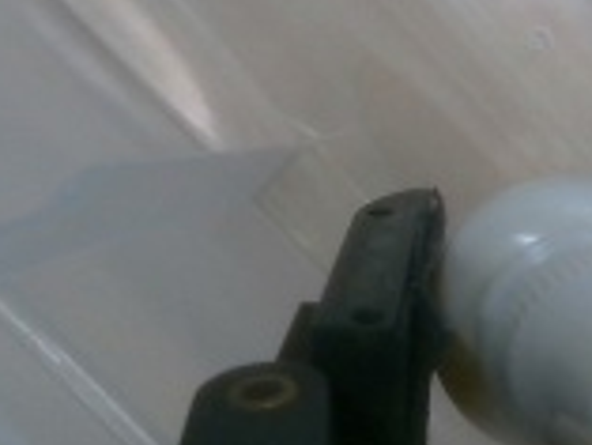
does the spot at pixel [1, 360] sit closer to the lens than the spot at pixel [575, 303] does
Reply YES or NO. NO
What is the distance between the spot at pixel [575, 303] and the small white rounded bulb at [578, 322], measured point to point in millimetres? 2 millimeters
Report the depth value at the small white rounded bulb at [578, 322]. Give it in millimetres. 71 millimeters
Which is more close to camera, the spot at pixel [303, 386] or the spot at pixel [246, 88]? the spot at pixel [303, 386]
